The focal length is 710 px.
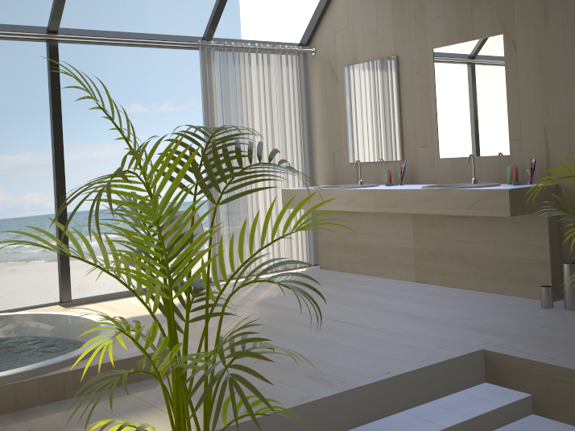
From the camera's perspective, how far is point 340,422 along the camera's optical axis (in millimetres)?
3203

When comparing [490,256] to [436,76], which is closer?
[490,256]

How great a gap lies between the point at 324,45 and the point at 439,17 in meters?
1.39

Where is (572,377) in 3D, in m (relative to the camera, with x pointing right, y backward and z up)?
(1.31, -3.39, -0.74)

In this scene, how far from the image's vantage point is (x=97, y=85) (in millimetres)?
15648

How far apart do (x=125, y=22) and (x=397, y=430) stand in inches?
563

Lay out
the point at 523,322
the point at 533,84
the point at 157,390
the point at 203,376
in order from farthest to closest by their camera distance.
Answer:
the point at 533,84 > the point at 523,322 > the point at 157,390 > the point at 203,376

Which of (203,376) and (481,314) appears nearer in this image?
(203,376)

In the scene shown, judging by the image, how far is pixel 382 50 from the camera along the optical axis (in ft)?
19.7

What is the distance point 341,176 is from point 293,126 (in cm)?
64

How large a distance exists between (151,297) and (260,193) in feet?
14.3

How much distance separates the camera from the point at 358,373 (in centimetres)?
347

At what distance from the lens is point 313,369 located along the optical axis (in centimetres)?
357

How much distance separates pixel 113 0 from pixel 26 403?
14.0m

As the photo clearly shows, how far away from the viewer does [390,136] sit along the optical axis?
600 centimetres

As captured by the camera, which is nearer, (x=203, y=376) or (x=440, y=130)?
(x=203, y=376)

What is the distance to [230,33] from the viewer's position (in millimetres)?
16584

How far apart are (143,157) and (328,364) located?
13129mm

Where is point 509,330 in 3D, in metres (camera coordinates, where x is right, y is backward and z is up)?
(1.25, -4.14, -0.64)

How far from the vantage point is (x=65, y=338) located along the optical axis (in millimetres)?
4380

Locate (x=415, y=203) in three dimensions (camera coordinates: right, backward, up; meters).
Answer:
(0.92, -5.17, 0.09)

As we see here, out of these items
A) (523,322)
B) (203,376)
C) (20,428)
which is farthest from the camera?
(523,322)

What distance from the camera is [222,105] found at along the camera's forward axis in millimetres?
6201
